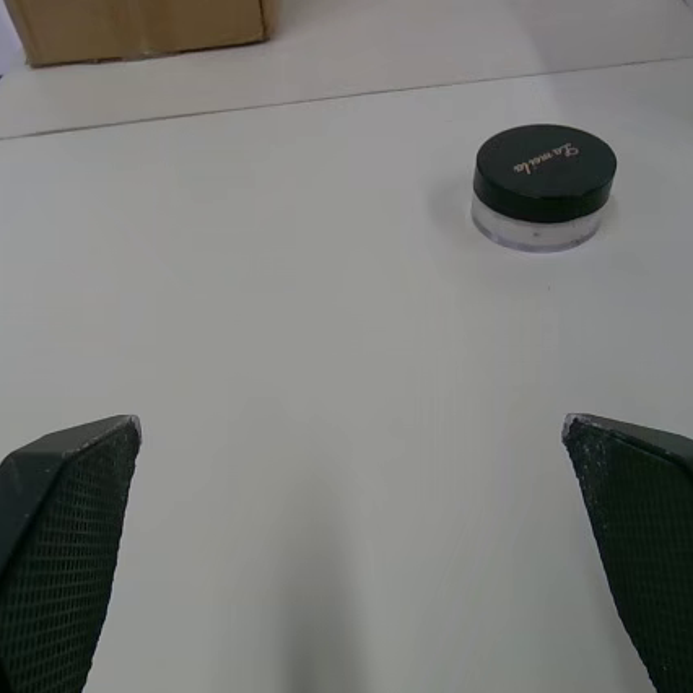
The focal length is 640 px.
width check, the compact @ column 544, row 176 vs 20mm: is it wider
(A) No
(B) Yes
B

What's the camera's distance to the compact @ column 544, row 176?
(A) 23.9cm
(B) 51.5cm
A

